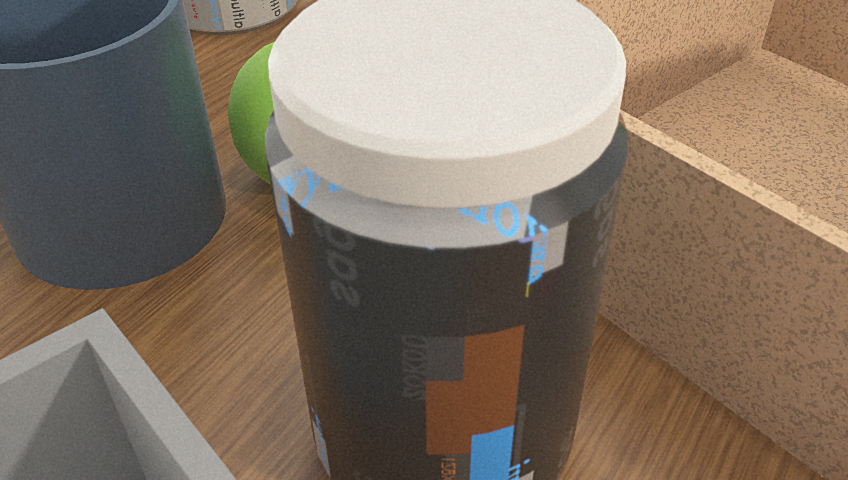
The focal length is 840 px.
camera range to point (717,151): 13.9 inches
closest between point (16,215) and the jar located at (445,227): the jar located at (445,227)
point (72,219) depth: 11.0 inches
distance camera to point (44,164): 10.4 inches
